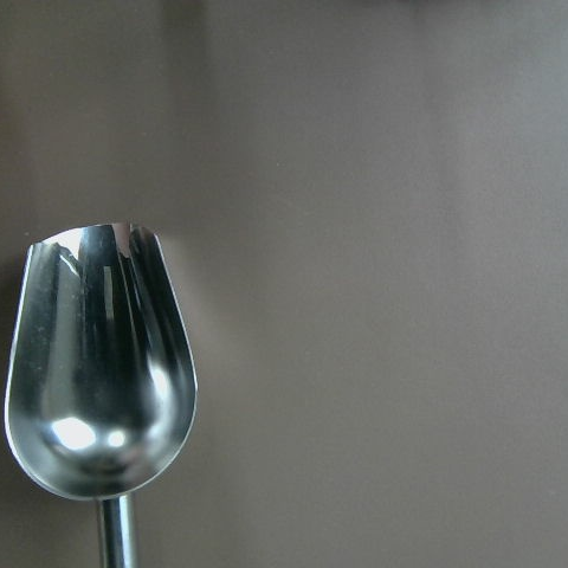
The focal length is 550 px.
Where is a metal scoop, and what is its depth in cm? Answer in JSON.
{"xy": [101, 399], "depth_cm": 29.9}
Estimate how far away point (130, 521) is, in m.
0.284
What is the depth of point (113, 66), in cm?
32.5
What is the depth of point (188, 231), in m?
0.327
